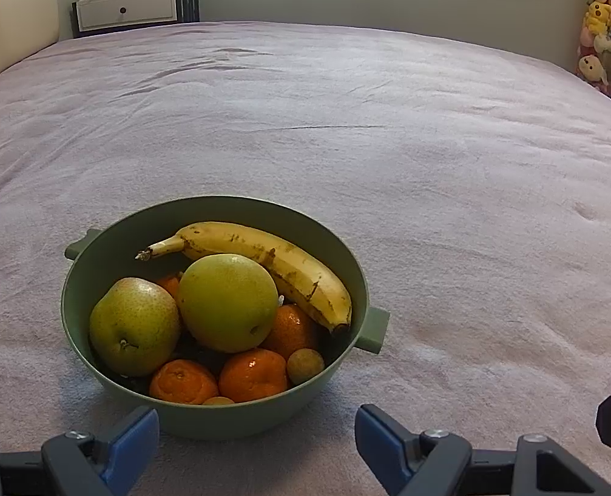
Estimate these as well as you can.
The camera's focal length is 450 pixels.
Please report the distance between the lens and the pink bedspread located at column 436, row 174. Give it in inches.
22.8 inches.

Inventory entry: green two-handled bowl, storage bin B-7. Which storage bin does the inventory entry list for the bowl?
The bowl is listed under storage bin B-7.

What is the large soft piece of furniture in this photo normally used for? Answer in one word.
Sleeping

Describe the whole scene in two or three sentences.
A green bowl with side handles sits on a bed with a pale pinkish cover, holding a banana, two round yellow-green fruits and several orange citrus fruits. Gripper fingers with blue pads reach in at the bottom of the view. Part of a white drawer front with a dark frame and some plush toys can be seen in the background.

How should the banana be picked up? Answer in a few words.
Gently, without squeezing, to avoid bruising

